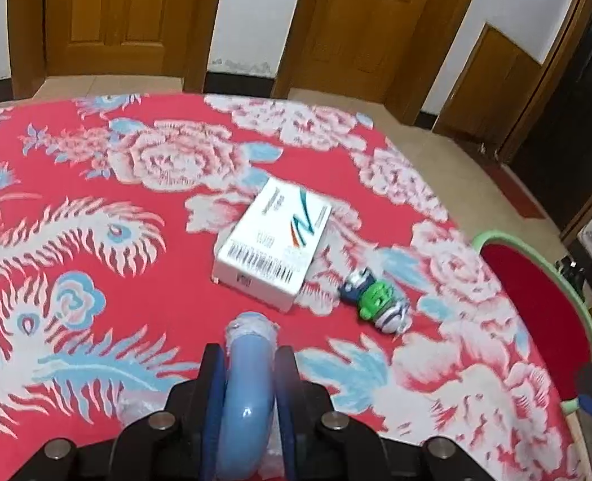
Given the point at (501, 227) and the point at (28, 376), return the one farther from the camera. -> Between the point at (501, 227) and the point at (28, 376), the greater distance from the camera belongs to the point at (501, 227).
In this picture, how far from the camera is the point at (65, 10)? -> The point at (65, 10) appears at a camera distance of 117 centimetres.
I want to know how far the point at (350, 151) is from the point at (65, 10). -> The Euclidean distance from the point at (350, 151) to the point at (65, 10) measures 180 centimetres.
What's the range from the camera to the point at (350, 151)? -> Along the camera's viewing axis, the point at (350, 151) is 36 centimetres out.
